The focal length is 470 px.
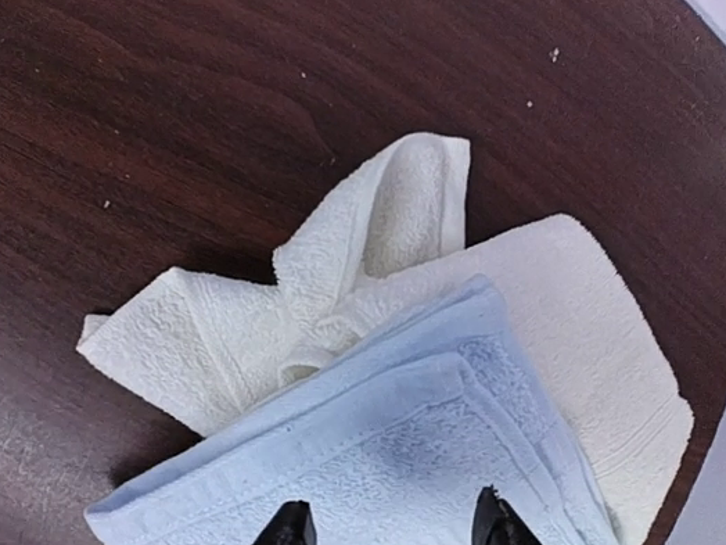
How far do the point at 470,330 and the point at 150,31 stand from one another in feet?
0.544

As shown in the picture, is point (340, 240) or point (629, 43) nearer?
point (340, 240)

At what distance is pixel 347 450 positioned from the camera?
0.402ft

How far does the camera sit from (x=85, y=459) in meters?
0.154

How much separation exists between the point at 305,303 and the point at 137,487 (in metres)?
0.092

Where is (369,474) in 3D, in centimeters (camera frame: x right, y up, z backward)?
(0.1, -5.7, -12.5)

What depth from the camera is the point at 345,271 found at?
0.486 feet

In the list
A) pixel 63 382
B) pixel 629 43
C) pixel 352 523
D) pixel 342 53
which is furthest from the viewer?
pixel 629 43

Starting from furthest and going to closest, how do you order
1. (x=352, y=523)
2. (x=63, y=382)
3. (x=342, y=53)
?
(x=342, y=53)
(x=63, y=382)
(x=352, y=523)

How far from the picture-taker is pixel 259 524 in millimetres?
130

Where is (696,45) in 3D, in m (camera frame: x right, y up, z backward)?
(0.221, 0.153, -0.232)

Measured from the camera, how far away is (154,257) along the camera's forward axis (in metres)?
0.162

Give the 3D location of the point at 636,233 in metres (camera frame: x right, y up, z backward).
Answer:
(0.140, 0.020, -0.212)

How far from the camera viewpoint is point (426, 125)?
7.33 inches

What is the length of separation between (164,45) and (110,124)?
0.038 metres

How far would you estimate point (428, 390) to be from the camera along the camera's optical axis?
12.0 cm

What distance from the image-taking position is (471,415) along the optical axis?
124mm

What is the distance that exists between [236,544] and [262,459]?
40 mm

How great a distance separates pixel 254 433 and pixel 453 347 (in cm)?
6.2

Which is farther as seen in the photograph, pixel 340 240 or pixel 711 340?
pixel 711 340

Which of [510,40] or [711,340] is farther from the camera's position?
[711,340]

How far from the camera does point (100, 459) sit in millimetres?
155

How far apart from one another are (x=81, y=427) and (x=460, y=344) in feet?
0.477
